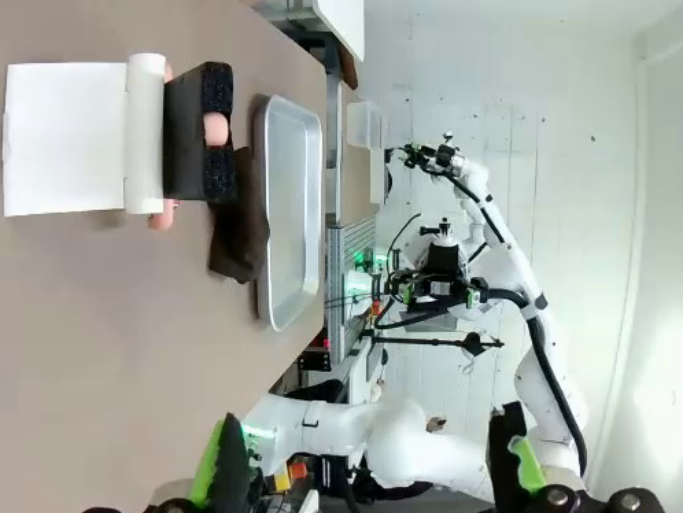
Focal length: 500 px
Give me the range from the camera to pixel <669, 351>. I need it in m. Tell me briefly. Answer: 2.72 m, roughly.
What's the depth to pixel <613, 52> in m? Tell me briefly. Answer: Looks like 3.34 m.
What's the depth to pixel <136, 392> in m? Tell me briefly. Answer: 0.43 m or so.
